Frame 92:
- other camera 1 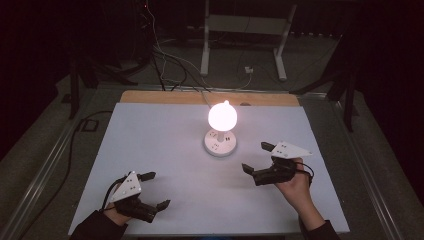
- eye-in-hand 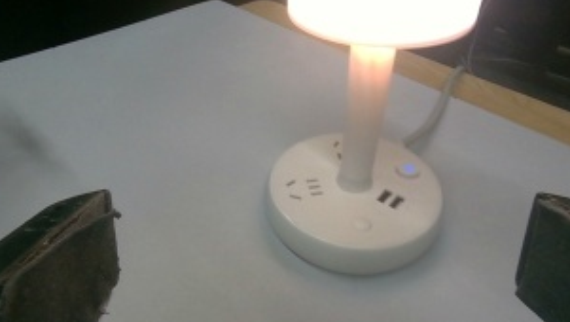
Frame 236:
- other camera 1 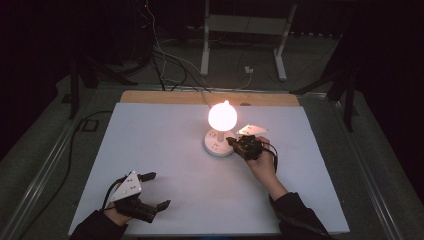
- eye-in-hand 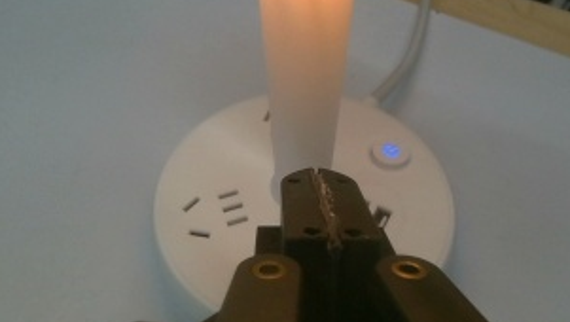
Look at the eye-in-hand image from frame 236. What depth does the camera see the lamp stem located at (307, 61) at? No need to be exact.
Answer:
4 in
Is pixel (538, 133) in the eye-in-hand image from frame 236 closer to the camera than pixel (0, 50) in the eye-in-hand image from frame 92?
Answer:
yes
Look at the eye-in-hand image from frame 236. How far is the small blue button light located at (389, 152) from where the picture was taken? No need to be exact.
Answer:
7 in
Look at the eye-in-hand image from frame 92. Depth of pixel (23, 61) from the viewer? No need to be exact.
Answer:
19 in
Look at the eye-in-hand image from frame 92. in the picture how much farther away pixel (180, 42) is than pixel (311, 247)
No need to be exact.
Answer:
11 in
